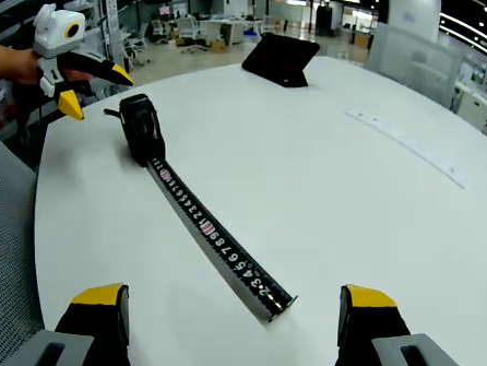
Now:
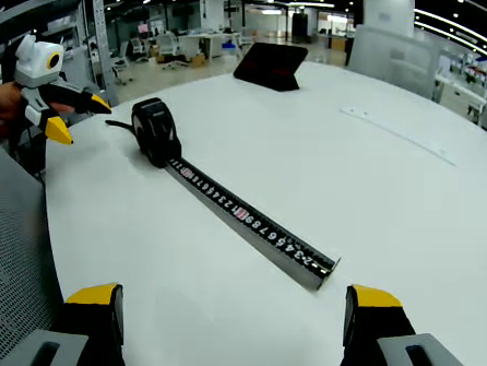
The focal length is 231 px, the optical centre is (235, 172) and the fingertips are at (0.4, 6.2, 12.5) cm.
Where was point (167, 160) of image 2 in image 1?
[149, 159]
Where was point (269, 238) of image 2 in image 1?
[229, 260]
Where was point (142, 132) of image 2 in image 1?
[126, 129]
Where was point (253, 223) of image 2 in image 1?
[217, 240]
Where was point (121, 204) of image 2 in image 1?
[101, 202]
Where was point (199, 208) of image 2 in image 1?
[172, 214]
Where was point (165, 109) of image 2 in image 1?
[149, 107]
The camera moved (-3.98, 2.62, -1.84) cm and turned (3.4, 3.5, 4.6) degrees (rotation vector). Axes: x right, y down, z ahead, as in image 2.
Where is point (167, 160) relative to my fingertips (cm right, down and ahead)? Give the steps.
Same point in image 1: (149, 159)
Lens distortion: small
With the camera's turn undone = (149, 159) rotated by (-3.4, -3.5, -4.6) degrees = (132, 180)
Shift in x = 132 - 167 = -35 px
Pixels from centre = 132 - 235 = -103 px
Depth = (focal length * move right - pixels from centre * move ahead) / shift = (231 * (-3.98) - (-103) * (-1.84)) / (-35) = (-919.38 - 189.52) / (-35) = -1108.9 / (-35) = 31.7 cm
Right of the camera ≈ -9.6 cm
Down from the camera ≈ -1.7 cm
From the fingertips = (right, down, depth) - fingertips = (-9.6, -1.7, 31.7) - (0.4, 6.2, 12.5) = (-10.0, -7.9, 19.2) cm
Between the fingers? no
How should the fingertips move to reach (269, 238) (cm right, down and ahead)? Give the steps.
Same point in image 1: (229, 260)
Lens distortion: small
With the camera's turn undone = (229, 260) rotated by (-3.4, -3.5, -4.6) degrees = (222, 277)
Shift in x = 222 - 269 = -47 px
Pixels from centre = 222 - 235 = -13 px
Depth = (focal length * move right - pixels from centre * move ahead) / shift = (231 * (-3.98) - (-13) * (-1.84)) / (-47) = (-919.38 - 23.92) / (-47) = -943.3 / (-47) = 20.1 cm
Right of the camera ≈ 3.1 cm
Down from the camera ≈ 6.0 cm
From the fingertips = (right, down, depth) - fingertips = (3.1, 6.0, 20.1) - (0.4, 6.2, 12.5) = (2.7, -0.2, 7.6) cm
Between the fingers? no
